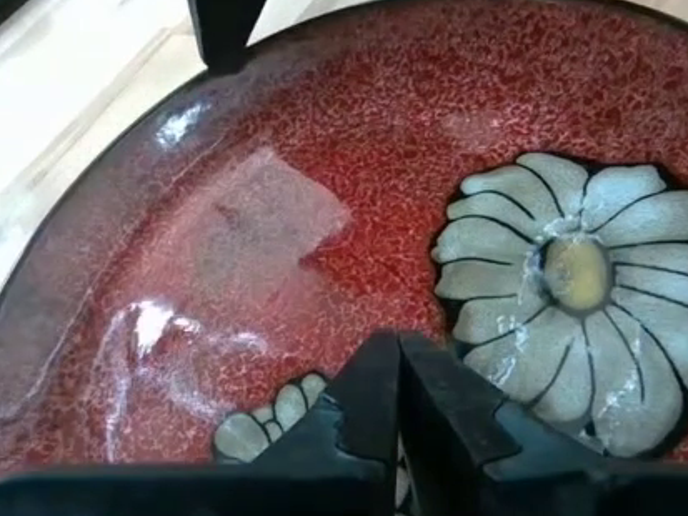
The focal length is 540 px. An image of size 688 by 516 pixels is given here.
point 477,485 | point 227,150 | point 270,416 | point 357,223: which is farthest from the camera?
point 227,150

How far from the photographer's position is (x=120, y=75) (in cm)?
28.8

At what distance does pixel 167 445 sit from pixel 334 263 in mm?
64

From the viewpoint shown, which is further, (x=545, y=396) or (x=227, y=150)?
(x=227, y=150)

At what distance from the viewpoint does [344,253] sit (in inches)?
5.92

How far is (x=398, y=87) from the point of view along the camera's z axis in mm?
173

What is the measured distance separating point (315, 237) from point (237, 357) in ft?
0.132

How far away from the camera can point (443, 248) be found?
14.0 cm

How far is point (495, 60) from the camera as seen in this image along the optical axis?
0.163 m

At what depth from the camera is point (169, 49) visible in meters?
0.283

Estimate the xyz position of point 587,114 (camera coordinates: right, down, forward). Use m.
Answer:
(0.067, -0.039, 0.146)

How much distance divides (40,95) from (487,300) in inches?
11.71

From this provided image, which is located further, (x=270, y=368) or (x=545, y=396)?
(x=270, y=368)

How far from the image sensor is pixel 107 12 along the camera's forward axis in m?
0.347

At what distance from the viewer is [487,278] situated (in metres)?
0.130

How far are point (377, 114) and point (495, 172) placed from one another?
0.046 metres

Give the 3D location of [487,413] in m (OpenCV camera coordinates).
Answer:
(0.018, 0.020, 0.069)

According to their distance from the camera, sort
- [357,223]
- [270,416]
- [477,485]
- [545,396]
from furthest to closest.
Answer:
[357,223], [270,416], [545,396], [477,485]

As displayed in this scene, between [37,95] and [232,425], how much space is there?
0.271 meters

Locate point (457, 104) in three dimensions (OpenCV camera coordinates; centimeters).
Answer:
(3.4, -4.7, 16.3)

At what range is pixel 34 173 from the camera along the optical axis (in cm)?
26.3

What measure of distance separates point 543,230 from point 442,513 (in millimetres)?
79
